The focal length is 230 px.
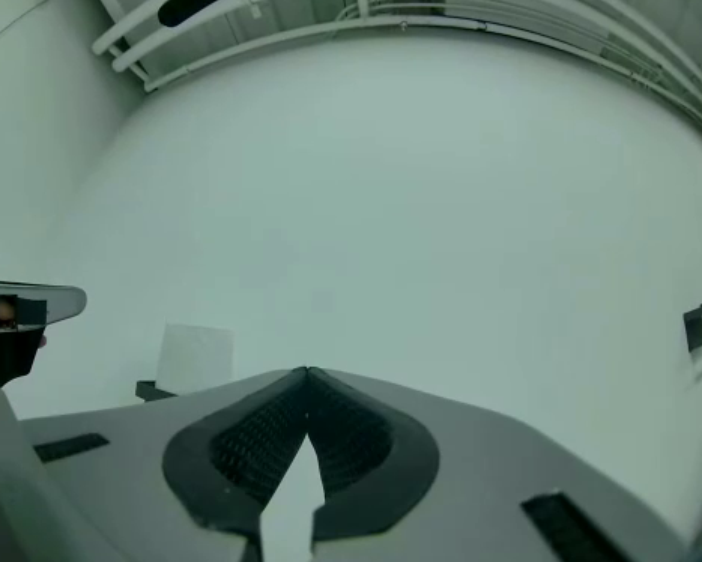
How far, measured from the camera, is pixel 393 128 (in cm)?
44.9

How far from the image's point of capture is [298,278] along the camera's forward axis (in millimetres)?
341

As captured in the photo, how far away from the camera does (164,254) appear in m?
0.373

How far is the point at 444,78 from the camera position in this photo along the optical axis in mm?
528

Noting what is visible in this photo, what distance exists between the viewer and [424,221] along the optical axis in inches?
14.25

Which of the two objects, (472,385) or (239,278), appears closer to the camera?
(472,385)

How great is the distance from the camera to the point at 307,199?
394 millimetres

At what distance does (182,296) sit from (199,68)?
1389 millimetres

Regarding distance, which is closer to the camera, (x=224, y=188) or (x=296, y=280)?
(x=296, y=280)

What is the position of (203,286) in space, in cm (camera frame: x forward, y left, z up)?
(34.5, 25.4, -1.3)

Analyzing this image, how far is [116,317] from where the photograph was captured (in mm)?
329

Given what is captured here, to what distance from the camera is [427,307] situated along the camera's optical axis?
0.316m

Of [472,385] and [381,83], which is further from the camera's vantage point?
[381,83]

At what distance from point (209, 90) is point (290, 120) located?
23.59 inches

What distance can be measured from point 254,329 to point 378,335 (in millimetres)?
177

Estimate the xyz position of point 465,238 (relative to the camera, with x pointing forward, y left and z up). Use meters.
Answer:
(0.347, -0.183, 0.065)

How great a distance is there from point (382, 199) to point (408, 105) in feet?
1.061

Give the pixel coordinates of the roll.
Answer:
[194,356]
